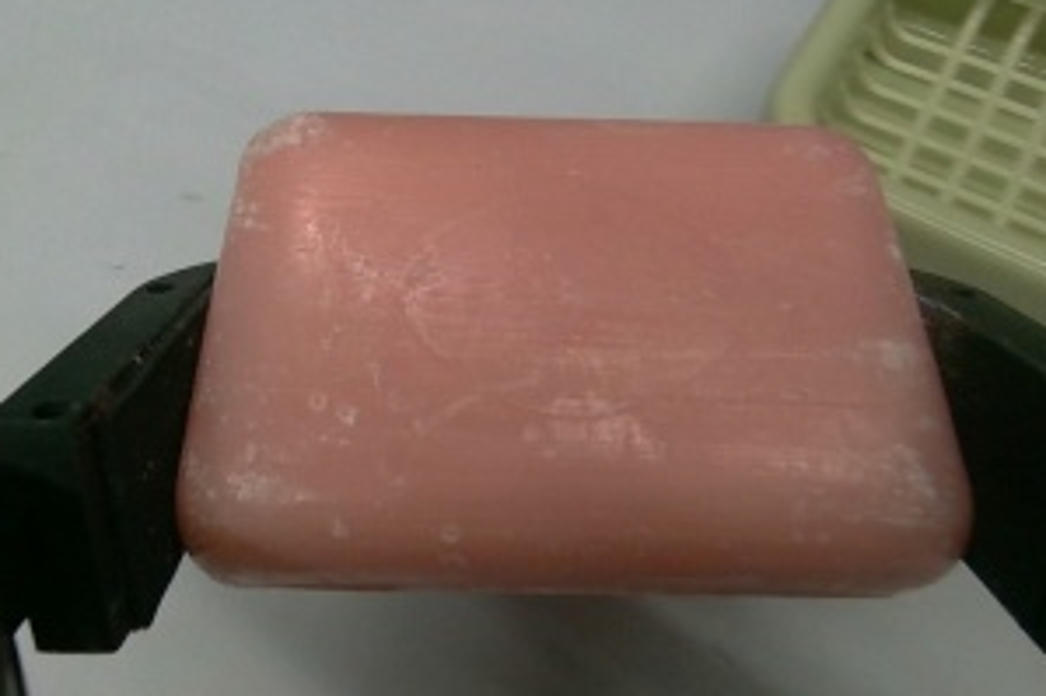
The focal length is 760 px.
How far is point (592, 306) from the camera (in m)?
0.075
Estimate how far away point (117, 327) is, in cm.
7.8
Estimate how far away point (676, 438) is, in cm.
6.8
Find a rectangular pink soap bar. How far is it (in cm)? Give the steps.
Position in the image: (571, 379)
Opposite edges: (203, 348), (931, 361)
Apparent size = √((931 - 203)² + (361 - 348)²) = 728 px
Real size ≈ 7.1 cm
Depth = focal length × real size / apparent size = 760 × 7.1 / 728 = 7.4 cm
